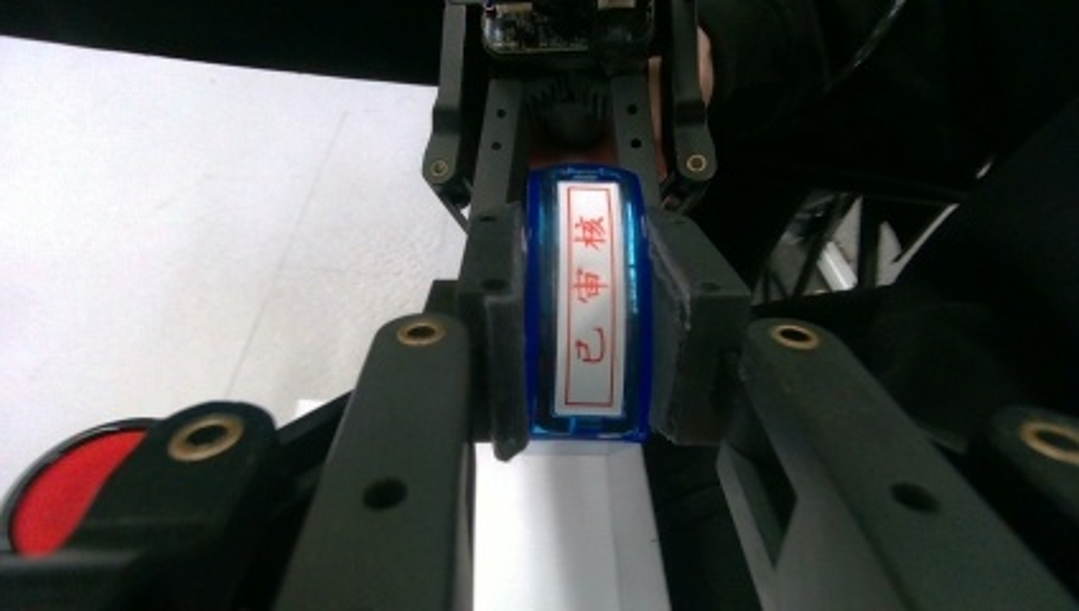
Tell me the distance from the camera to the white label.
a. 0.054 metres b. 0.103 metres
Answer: b
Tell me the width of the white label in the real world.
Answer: 0.012 metres
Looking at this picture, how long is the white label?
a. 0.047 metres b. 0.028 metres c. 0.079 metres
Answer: a
